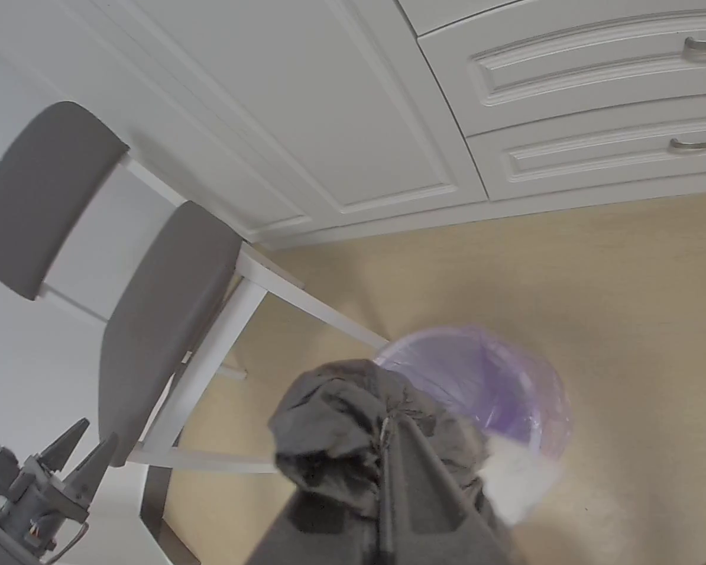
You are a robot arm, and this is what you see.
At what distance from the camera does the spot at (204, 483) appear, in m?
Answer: I'd estimate 0.823 m.
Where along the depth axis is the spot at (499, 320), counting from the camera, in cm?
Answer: Its depth is about 56.0 cm.
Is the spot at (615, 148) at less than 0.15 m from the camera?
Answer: no
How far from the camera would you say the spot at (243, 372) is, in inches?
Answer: It's roughly 35.7 in from the lens.
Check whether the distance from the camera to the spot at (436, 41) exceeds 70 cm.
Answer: no
